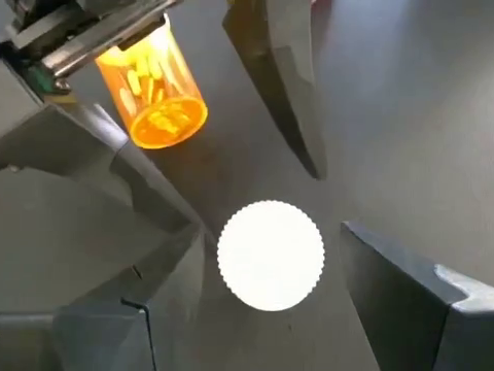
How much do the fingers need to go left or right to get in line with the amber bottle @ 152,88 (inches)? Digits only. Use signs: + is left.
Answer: 2.2
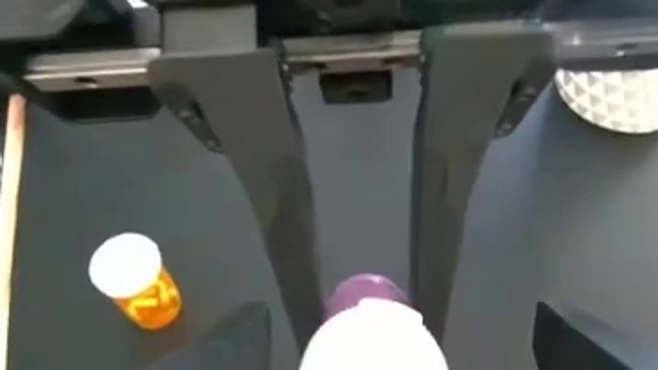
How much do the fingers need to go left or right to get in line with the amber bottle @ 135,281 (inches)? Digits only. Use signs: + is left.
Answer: 6.3
